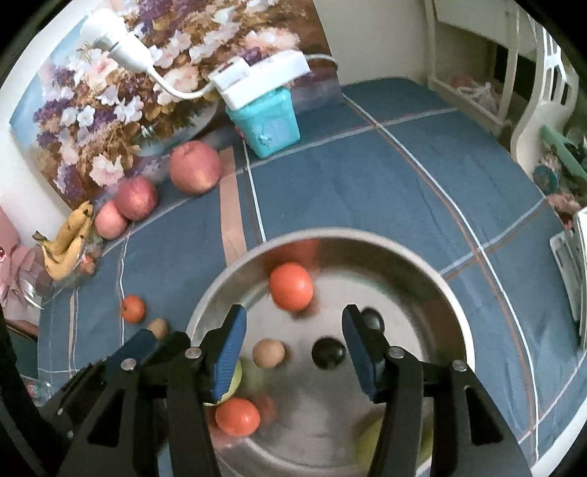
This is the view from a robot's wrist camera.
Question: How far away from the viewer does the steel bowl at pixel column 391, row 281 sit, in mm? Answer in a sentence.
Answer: The steel bowl at pixel column 391, row 281 is at a depth of 169 millimeters.

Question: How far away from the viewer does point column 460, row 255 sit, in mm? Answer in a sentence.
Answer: Point column 460, row 255 is at a depth of 167 millimeters.

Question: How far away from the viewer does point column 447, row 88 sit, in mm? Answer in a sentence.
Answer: Point column 447, row 88 is at a depth of 285 millimeters.

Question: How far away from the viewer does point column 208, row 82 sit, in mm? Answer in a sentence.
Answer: Point column 208, row 82 is at a depth of 244 millimeters.

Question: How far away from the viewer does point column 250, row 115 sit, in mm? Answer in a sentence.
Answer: Point column 250, row 115 is at a depth of 230 millimeters.

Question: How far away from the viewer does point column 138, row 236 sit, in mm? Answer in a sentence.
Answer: Point column 138, row 236 is at a depth of 296 millimeters.

